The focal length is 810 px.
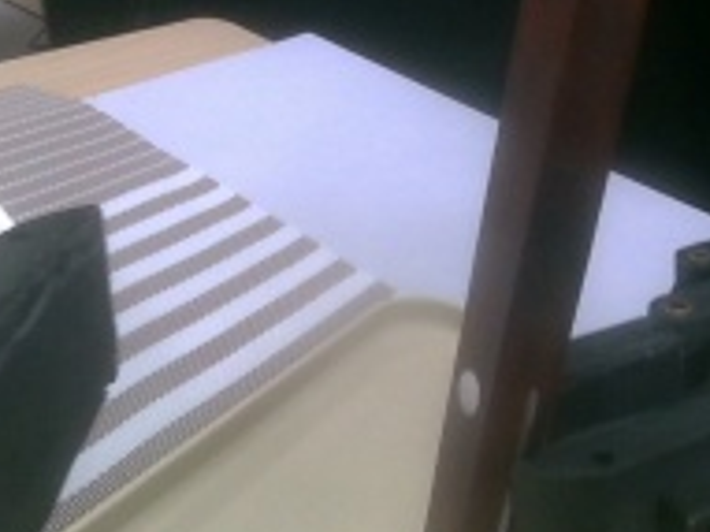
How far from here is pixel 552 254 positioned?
0.103 metres

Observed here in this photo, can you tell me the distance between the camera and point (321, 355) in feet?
1.028

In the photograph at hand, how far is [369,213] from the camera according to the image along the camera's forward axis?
1.380ft

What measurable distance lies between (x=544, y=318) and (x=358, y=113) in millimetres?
419

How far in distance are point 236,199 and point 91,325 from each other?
319 millimetres

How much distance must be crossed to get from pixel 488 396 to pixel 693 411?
0.031m

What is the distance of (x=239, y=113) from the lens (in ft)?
1.584

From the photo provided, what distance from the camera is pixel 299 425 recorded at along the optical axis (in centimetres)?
29.5

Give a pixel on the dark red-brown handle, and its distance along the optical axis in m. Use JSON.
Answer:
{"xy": [533, 292], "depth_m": 0.105}

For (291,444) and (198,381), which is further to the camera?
(198,381)

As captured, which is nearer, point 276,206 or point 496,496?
point 496,496

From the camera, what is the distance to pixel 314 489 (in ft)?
0.899

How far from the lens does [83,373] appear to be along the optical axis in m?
0.093

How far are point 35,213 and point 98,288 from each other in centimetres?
29.9

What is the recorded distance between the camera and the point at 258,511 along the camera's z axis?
0.264 m

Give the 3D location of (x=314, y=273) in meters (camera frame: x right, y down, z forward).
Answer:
(-0.019, 0.003, 0.372)

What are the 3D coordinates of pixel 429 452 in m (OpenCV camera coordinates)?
(0.027, 0.066, 0.297)

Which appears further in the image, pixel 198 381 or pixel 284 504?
pixel 198 381
